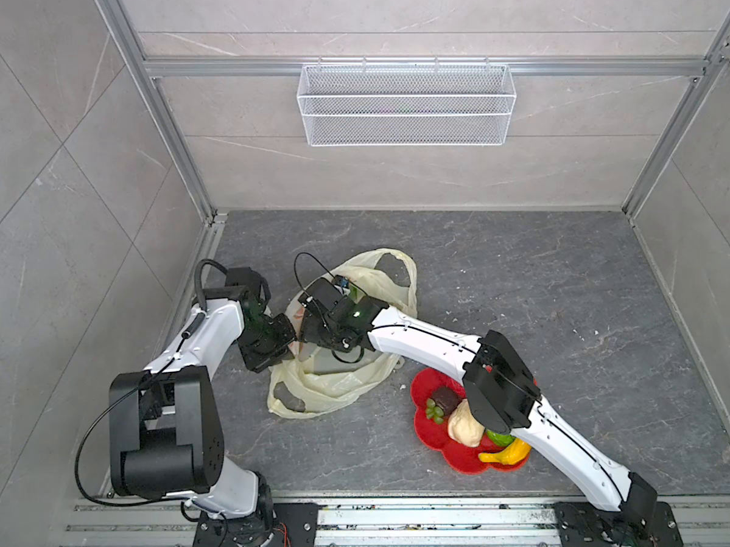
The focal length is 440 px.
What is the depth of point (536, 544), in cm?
74.2
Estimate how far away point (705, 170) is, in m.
0.989
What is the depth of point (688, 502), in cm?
78.6
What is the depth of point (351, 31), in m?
0.890
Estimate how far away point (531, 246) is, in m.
1.150
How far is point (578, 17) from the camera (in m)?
0.874
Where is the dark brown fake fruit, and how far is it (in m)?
(447, 397), 0.840 m
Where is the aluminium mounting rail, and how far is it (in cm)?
(94, 526), 76.5 cm
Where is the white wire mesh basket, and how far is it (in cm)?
(335, 111), 95.2 cm
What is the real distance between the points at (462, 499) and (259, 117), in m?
0.907
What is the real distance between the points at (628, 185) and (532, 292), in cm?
44.1
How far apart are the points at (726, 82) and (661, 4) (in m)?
0.224
